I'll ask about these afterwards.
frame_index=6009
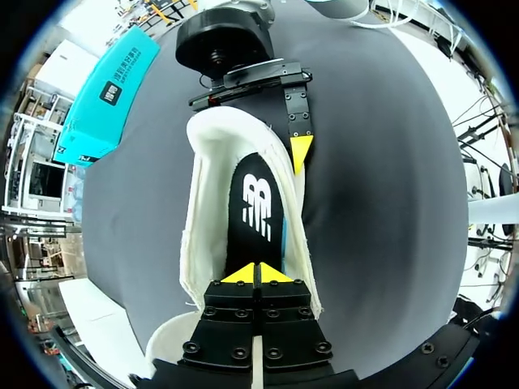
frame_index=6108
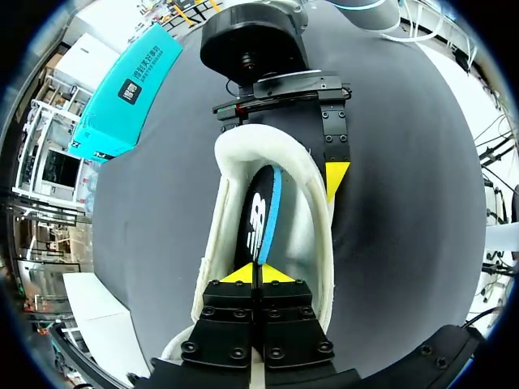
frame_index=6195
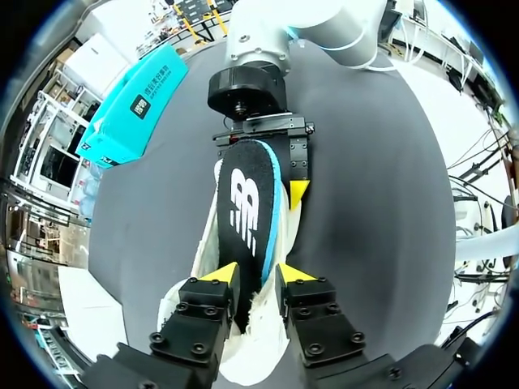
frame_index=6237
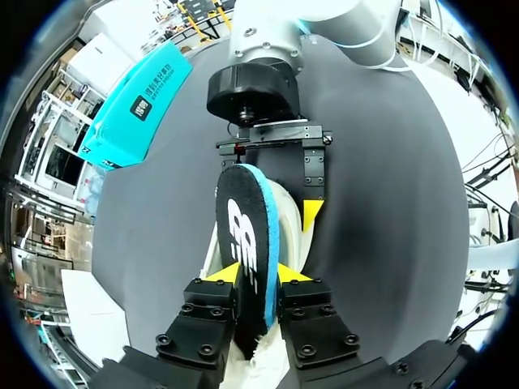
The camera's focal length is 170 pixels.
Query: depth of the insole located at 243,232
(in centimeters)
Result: Maybe 10.7 centimeters.
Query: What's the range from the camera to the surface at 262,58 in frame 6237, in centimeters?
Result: Depth: 14.0 centimeters.
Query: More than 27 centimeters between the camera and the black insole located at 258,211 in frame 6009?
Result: no
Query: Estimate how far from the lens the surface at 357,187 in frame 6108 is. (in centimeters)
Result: Looks like 15.6 centimeters.
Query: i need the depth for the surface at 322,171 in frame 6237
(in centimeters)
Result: It's about 15.5 centimeters away.
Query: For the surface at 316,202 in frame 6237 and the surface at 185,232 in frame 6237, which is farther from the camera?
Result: The surface at 185,232 in frame 6237, I'd say.
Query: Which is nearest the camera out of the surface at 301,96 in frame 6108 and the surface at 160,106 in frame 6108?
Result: The surface at 301,96 in frame 6108 sits closer.
